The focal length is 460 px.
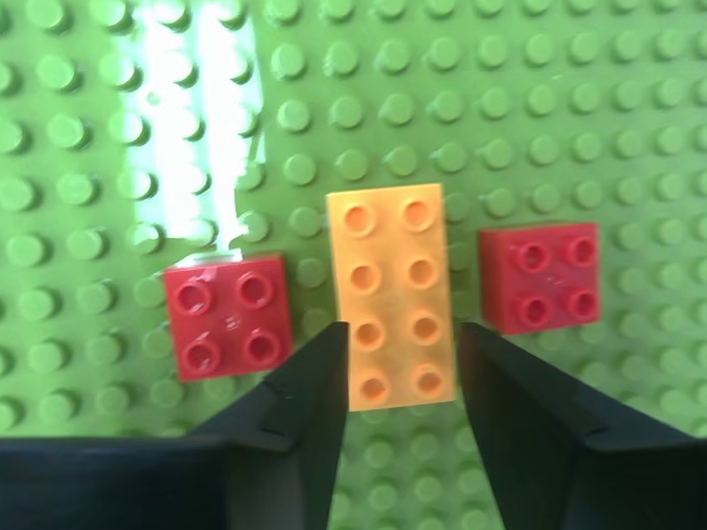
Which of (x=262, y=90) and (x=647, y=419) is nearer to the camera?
(x=647, y=419)

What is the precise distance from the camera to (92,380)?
145 millimetres

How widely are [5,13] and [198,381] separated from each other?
0.12m

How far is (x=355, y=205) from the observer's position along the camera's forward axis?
0.12 meters

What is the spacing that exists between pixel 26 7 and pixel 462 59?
126mm

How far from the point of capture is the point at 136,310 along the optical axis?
0.472 ft

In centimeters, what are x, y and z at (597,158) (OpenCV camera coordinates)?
(8.3, -3.6, 15.4)

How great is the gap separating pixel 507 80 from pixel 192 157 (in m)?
0.10

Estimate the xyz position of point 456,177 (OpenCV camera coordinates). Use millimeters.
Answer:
(34, -28, 149)

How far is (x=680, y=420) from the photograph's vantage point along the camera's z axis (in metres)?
0.17

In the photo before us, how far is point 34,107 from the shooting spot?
133 mm

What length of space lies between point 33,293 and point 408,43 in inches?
5.32

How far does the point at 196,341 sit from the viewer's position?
0.12m

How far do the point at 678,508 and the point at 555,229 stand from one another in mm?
105

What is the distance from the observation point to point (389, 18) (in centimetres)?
13.9

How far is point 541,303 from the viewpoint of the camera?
0.454ft

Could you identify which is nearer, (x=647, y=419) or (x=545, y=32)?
(x=647, y=419)

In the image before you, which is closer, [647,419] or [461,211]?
[647,419]

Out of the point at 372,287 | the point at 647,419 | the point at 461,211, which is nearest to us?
the point at 647,419

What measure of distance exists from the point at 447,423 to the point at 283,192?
0.318 ft

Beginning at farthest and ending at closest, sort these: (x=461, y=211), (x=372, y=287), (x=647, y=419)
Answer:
(x=461, y=211)
(x=372, y=287)
(x=647, y=419)

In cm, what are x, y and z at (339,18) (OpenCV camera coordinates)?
(-0.4, -7.4, 13.7)

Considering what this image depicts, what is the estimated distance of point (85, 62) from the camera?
0.13 m
